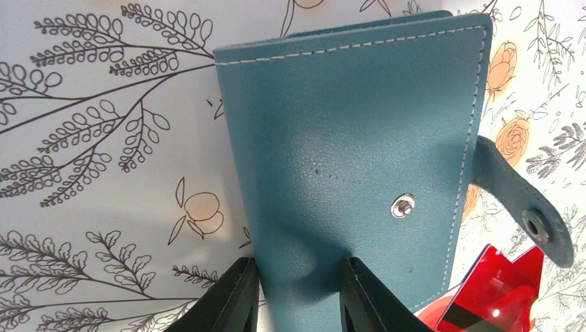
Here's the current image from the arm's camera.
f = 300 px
How much distance separates the camera from the point at [358, 158]? Reply in plain English. The depth of the point at [358, 158] is 7.9 centimetres.
What depth does the camera see the point at [235, 61] at? Reply in plain English. The point at [235, 61] is at a depth of 6.2 centimetres.
The point at [112, 218] is how far from the camera? Reply in plain English. Seen from the camera, the point at [112, 218] lies at a depth of 7.5 centimetres.
Is the camera more than 10 centimetres away from the point at [117, 274]? True or false? False.
Say the depth of the point at [188, 285]. Reply in plain English. The camera is separated from the point at [188, 285] by 8.9 centimetres.
What depth does the camera see the point at [314, 107] at? Reply in plain English. The photo places the point at [314, 107] at a depth of 6.9 centimetres.
